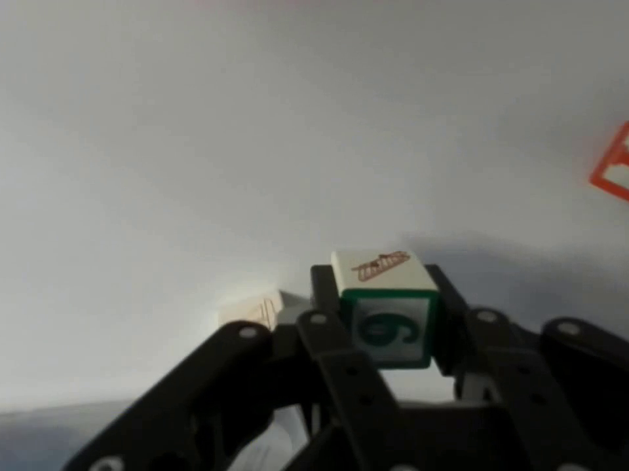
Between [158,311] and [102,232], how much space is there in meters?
0.044

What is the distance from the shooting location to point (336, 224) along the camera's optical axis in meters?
0.209

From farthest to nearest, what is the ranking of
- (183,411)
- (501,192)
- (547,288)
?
(547,288) > (501,192) > (183,411)

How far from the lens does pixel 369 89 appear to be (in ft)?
0.609

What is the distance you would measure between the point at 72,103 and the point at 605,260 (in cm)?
25.3

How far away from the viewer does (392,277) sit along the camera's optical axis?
0.151 meters

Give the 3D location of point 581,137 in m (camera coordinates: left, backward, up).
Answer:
(-0.115, -0.213, 0.042)

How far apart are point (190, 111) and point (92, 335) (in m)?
0.111

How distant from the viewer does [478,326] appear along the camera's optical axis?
12.4cm

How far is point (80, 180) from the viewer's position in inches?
7.06

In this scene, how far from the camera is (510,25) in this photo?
18.5cm

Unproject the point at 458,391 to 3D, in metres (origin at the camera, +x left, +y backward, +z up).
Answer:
(-0.039, -0.134, -0.043)

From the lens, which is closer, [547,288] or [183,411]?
[183,411]

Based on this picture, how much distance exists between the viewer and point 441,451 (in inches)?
3.25

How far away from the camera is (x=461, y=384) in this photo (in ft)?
0.430

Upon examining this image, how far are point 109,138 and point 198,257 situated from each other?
60mm

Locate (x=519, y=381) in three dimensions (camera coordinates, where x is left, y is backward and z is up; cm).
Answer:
(-4.0, -9.5, -2.8)

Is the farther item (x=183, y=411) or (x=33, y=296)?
(x=33, y=296)

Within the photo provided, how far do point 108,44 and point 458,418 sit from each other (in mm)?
155

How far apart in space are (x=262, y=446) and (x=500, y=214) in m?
0.165

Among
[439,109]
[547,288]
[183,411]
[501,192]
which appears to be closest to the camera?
[183,411]

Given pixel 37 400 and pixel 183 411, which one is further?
pixel 37 400

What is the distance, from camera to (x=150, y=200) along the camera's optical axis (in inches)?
7.40
